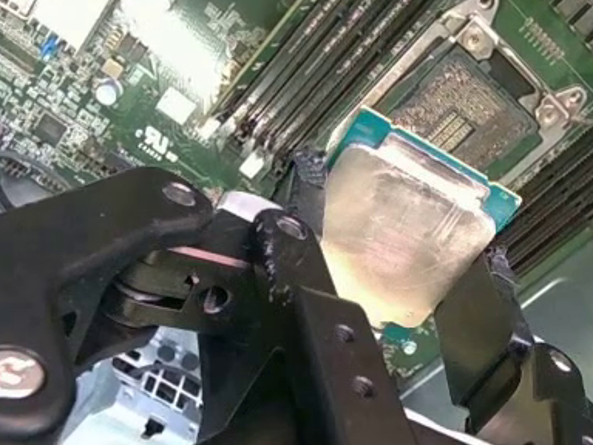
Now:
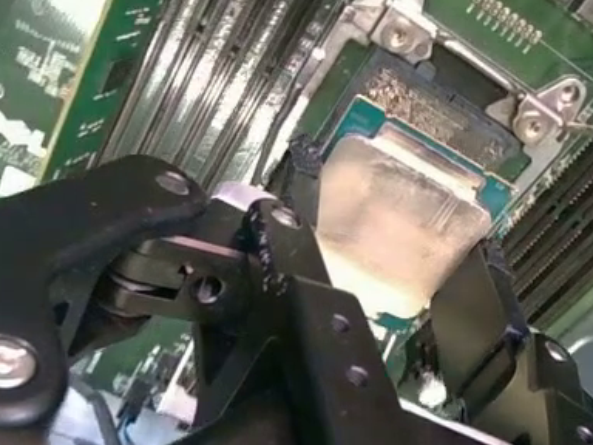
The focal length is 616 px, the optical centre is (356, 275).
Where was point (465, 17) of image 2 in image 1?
[517, 35]
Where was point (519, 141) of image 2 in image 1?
[537, 124]
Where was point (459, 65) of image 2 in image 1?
[507, 66]
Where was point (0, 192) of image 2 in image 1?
[158, 106]
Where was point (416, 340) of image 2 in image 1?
hidden
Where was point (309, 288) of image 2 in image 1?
on the gripper
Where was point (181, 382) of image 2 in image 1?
hidden
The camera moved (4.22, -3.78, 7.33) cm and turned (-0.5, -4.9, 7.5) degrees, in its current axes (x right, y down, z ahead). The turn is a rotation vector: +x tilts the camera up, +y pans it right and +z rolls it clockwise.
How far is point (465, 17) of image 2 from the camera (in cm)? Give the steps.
In image 1: (517, 35)
Lens distortion: small
Corrected for the turn = (517, 35) rotated by (0.5, 4.9, -7.5) degrees = (541, 0)
Parallax in x = 541 - 465 = 76 px
Pixels from centre = 541 - 356 = 185 px
Depth = (focal length * move right - pixels from centre * move ahead) / parallax = (616 * 4.22 - 185 * 7.33) / 76 = (2599.52 - 1356.05) / 76 = 1243.47 / 76 = 16.4 cm
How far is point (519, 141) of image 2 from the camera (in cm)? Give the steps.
In image 1: (537, 124)
Lens distortion: small
Corrected for the turn = (537, 124) rotated by (0.5, 4.9, -7.5) degrees = (574, 87)
Parallax in x = 574 - 519 = 55 px
Pixels from centre = 574 - 356 = 218 px
Depth = (focal length * move right - pixels from centre * move ahead) / parallax = (616 * 4.22 - 218 * 7.33) / 55 = (2599.52 - 1597.94) / 55 = 1001.58 / 55 = 18.2 cm
